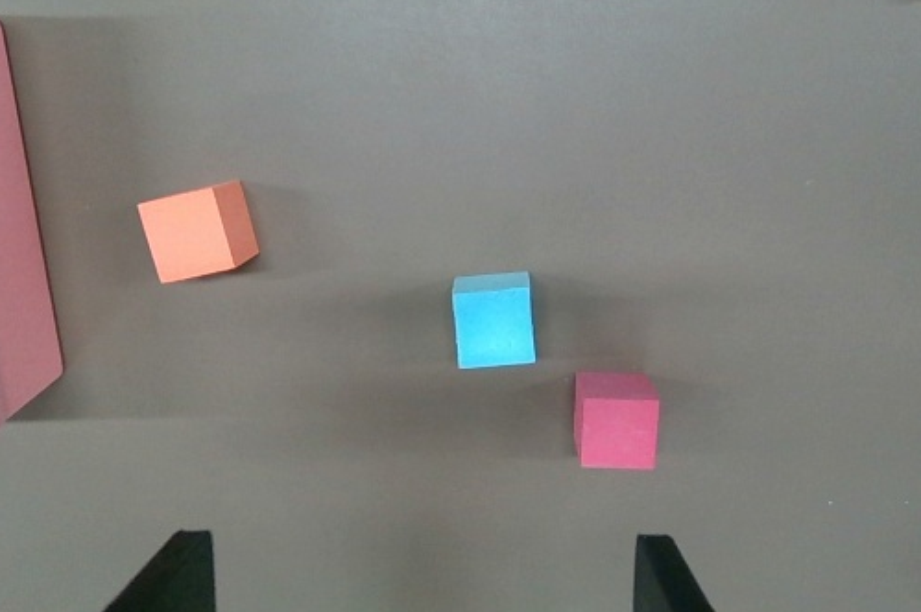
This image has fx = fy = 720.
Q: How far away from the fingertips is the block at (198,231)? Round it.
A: 42 centimeters
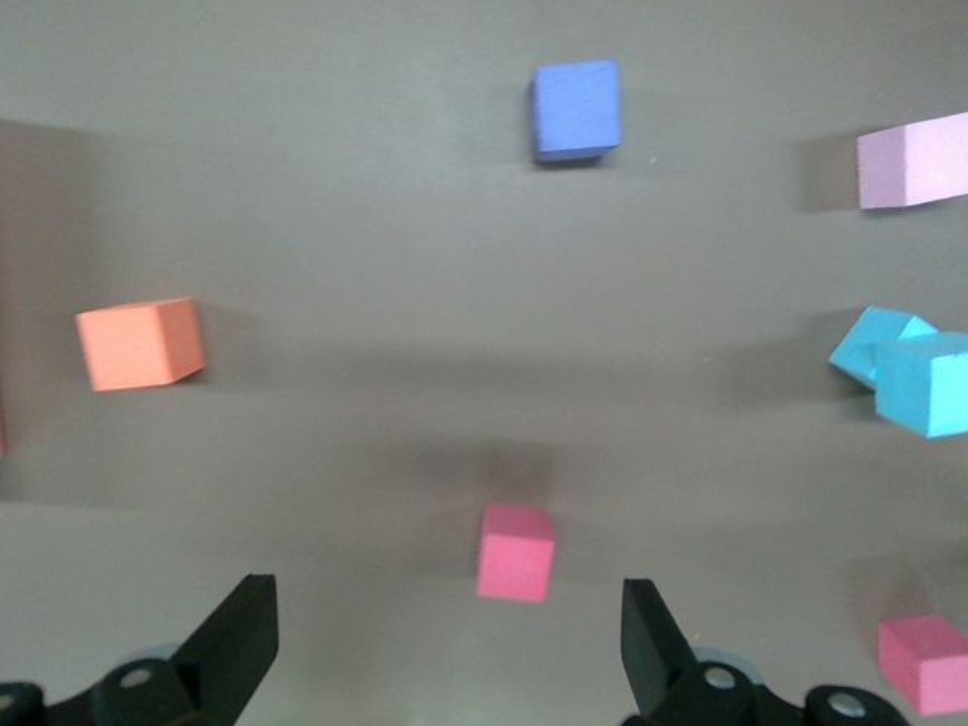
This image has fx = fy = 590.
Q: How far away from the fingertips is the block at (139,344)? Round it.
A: 39 centimeters
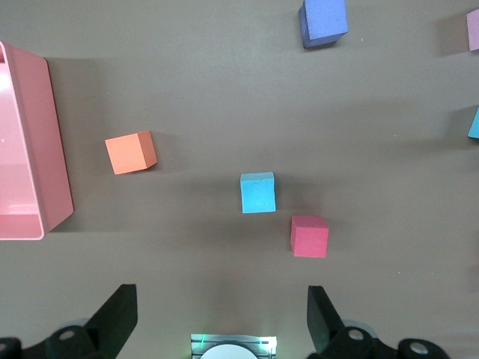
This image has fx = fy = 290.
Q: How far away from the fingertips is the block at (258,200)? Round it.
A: 35 centimeters
